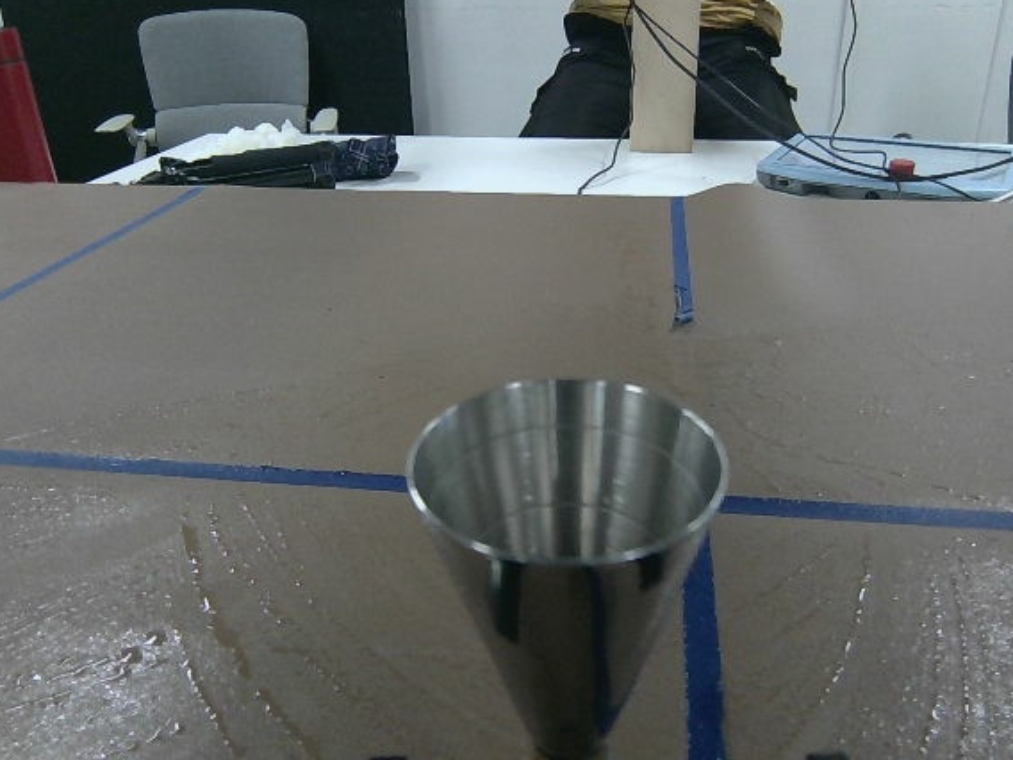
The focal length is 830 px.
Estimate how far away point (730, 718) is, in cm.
22.0
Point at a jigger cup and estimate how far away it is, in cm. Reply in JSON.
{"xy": [568, 496], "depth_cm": 14.8}
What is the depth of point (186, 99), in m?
2.306
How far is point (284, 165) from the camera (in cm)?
102.2
